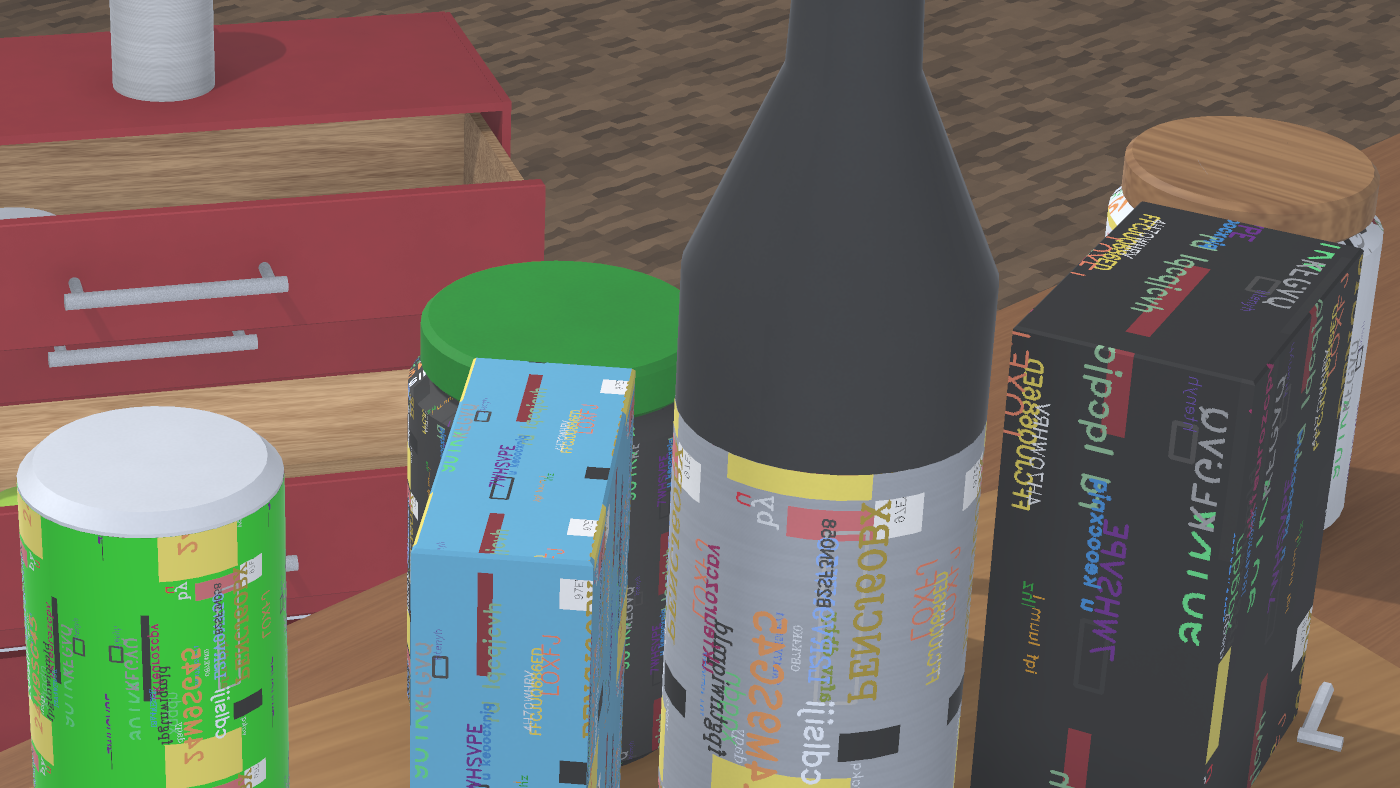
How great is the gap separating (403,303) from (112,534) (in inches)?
57.59

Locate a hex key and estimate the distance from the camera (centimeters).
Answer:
(1314, 721), 94.3 centimeters

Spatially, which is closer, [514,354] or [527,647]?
[527,647]

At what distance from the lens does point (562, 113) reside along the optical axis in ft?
12.290

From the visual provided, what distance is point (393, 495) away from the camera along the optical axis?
7.459 feet

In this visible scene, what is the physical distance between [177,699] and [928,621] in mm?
187

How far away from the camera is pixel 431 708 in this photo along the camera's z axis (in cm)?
67.0

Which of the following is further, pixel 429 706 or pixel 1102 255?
pixel 1102 255

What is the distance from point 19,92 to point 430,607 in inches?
68.40

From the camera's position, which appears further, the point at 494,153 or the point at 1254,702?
the point at 494,153

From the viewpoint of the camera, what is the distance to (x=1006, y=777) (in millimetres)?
885

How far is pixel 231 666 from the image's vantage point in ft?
2.638

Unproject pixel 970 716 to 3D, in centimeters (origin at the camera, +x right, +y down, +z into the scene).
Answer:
(7.9, 9.4, 94.5)

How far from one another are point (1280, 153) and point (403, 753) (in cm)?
34.2

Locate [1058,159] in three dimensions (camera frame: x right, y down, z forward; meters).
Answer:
(0.409, -0.267, 3.682)

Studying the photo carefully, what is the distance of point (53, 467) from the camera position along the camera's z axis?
799 mm

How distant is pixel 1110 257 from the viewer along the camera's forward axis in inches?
34.37

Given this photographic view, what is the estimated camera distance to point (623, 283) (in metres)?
0.906
